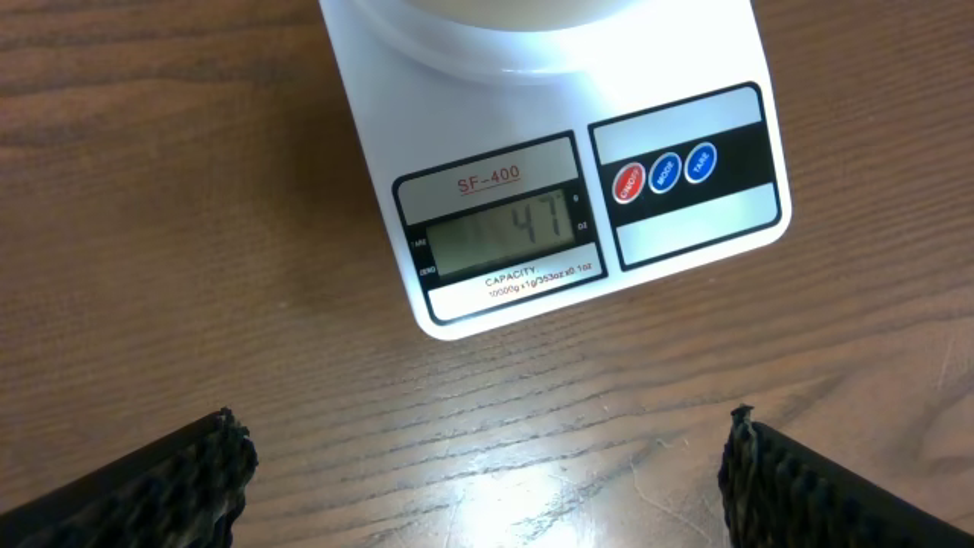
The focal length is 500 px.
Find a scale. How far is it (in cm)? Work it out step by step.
Pixel: (382, 92)
Opposite edges: (371, 175), (765, 60)
Apparent span = √((765 − 371)² + (175 − 60)²) = 410 px
True span ≈ 14.8 cm
Depth = focal length × true span / apparent span = 500 × 14.8 / 410 = 18.0 cm
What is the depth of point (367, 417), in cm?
19.1
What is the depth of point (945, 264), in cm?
21.2
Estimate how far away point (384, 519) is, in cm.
19.3
